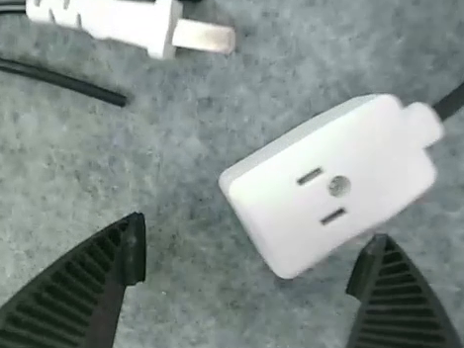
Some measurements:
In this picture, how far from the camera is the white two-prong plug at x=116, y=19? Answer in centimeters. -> 10.6 cm, roughly.
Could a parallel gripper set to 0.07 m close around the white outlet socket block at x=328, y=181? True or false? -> true
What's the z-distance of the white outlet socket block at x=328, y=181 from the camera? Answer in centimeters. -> Depth: 11.0 cm.
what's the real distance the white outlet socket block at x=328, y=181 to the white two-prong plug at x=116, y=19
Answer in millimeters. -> Looks like 65 mm.
